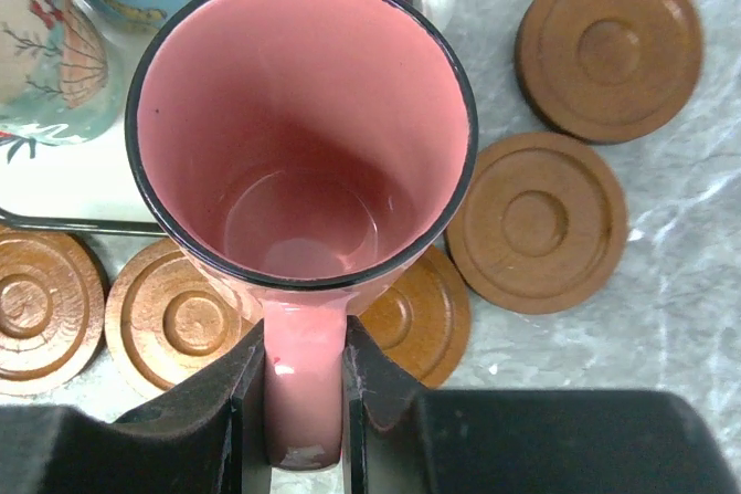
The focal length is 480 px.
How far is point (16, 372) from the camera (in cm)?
29.4
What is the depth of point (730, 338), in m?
0.30
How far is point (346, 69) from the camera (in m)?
0.14
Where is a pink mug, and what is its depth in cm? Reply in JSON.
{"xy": [302, 107], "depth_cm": 15.8}
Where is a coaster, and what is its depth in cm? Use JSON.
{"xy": [536, 231], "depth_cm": 29.3}
